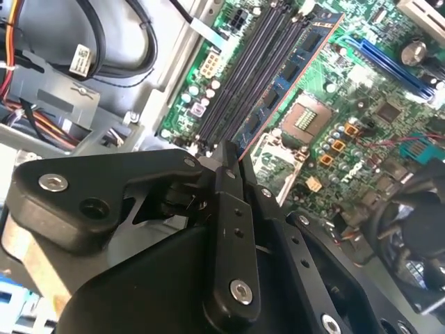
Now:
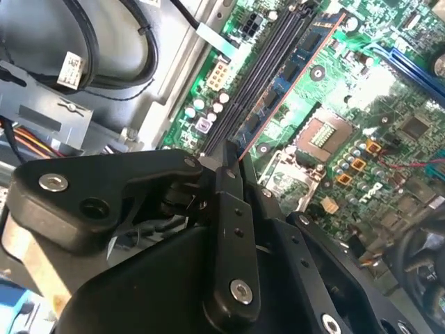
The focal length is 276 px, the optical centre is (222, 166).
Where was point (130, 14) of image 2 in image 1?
[132, 11]
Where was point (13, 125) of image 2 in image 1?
[32, 107]
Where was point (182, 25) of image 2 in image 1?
[179, 20]
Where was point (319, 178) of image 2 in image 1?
[303, 159]
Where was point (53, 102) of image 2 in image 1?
[66, 87]
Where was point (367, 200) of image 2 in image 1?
[348, 180]
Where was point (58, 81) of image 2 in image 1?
[70, 70]
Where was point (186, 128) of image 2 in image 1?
[183, 113]
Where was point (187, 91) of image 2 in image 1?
[183, 79]
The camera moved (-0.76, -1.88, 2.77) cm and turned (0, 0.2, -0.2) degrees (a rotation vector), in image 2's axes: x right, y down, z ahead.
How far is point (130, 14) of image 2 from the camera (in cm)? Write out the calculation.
Same point in image 1: (132, 11)
Lens distortion: small
With the camera's turn undone = (132, 11) rotated by (0, -0.2, 0.2) degrees = (131, 11)
Disparity in y = 11 - 14 = -3 px, too small to triangulate
Depth ~ 20.4 cm
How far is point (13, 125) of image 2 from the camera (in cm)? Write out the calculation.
Same point in image 1: (32, 107)
Lens distortion: small
With the camera's turn undone = (32, 107) rotated by (0, -0.2, 0.2) degrees = (31, 106)
Disparity in y = 106 - 125 = -19 px
Pixels from centre = 106 - 166 = -60 px
Depth = (focal length * move down - pixels from centre * move ahead) / disparity = (276 * (-1.88) - (-60) * 2.77) / (-19) = (-518.88 - (-166.2)) / (-19) = -352.68 / (-19) = 18.6 cm
